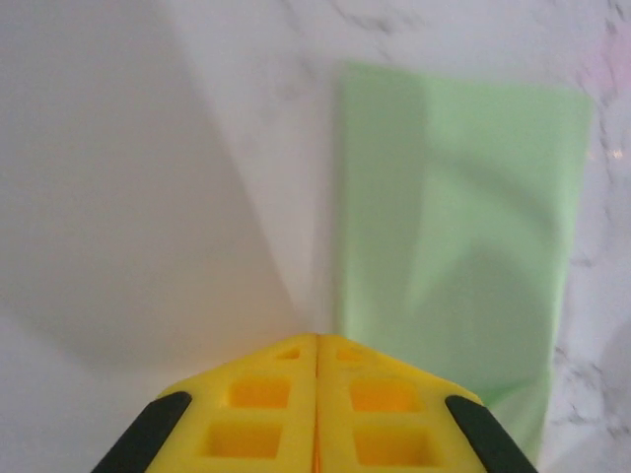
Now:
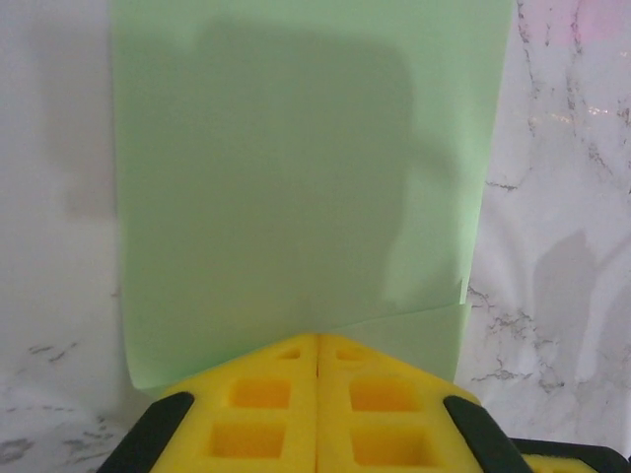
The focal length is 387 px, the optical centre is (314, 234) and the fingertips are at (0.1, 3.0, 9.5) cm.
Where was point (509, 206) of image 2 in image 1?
[585, 280]
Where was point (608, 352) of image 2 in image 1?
out of view
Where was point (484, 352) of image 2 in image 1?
[561, 399]
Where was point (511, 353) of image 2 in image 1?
[583, 400]
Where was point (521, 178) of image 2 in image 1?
[597, 255]
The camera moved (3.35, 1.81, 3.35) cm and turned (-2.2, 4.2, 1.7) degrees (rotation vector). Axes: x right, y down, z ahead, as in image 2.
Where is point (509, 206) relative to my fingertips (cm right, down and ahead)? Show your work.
In image 1: (585, 280)
Lens distortion: small
Without the rotation = (585, 280) rotated by (2.2, -4.2, -1.7) degrees = (545, 256)
Shift in y = 256 - 206 = 50 px
Pixels from centre = 256 - 234 = 22 px
Depth = (focal length · move down - pixels from centre · move ahead) / shift = (387 · 1.81 - 22 · 3.35) / 50 = (700.47 - 73.7) / 50 = 626.77 / 50 = 12.5 cm
Right of the camera = (x - centre x) · depth / focal length = (509 - 314) · 12.5 / 387 = 6.3 cm
Down from the camera = (y - centre y) · depth / focal length = (206 - 234) · 12.5 / 387 = -0.9 cm
From the fingertips = (right, down, depth) - fingertips = (6.3, -0.9, 12.5) - (0.1, 3.0, 9.5) = (6.2, -3.9, 3.0) cm
Is that point where the fingertips would close? no
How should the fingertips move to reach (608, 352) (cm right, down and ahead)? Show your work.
In image 1: out of view, so can't triangulate
Depth by eye ≈ 21.9 cm
Right of the camera ≈ 16.9 cm
Down from the camera ≈ 6.7 cm
From the fingertips = (right, down, depth) - fingertips = (16.9, 6.7, 21.9) - (0.1, 3.0, 9.5) = (16.8, 3.7, 12.4) cm
Is that point where the fingertips would close? no
